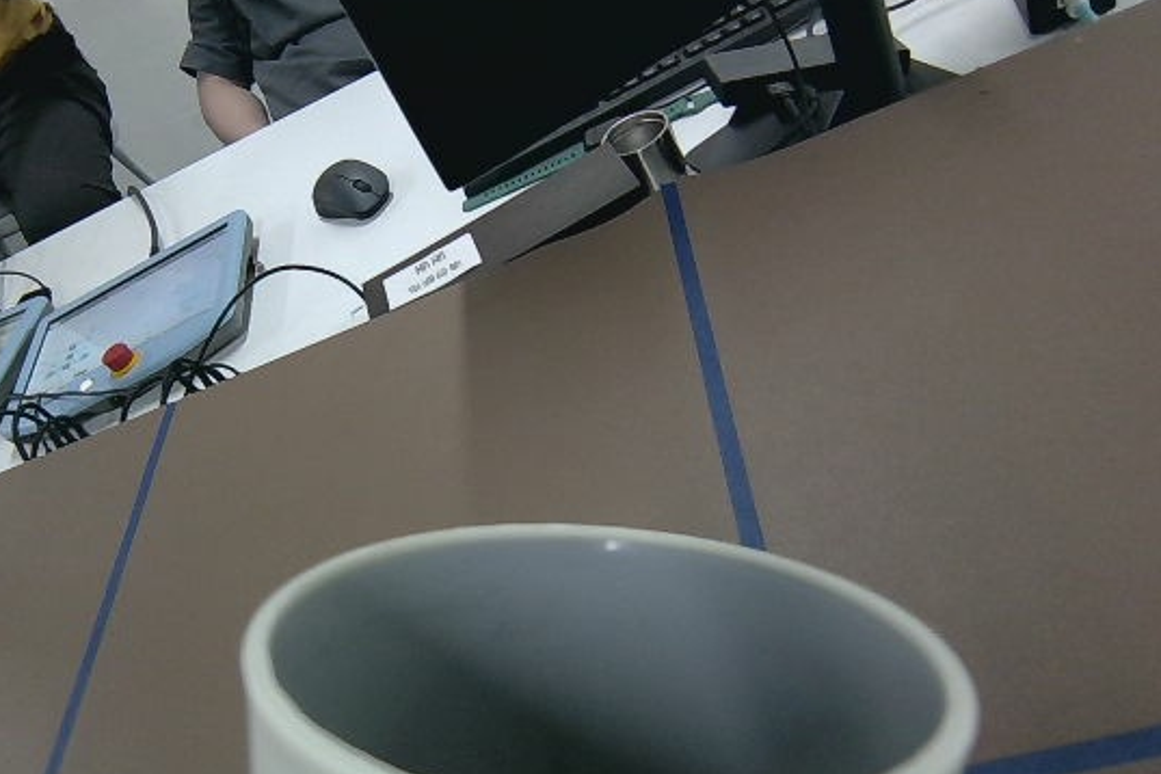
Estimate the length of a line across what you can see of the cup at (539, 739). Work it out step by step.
Actual size ≈ 7.6 cm
Edges: (249, 739), (973, 739)
Apparent size = 973 - 249 = 724 px
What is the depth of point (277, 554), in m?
0.586
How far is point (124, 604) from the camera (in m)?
0.625
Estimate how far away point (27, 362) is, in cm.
112.8
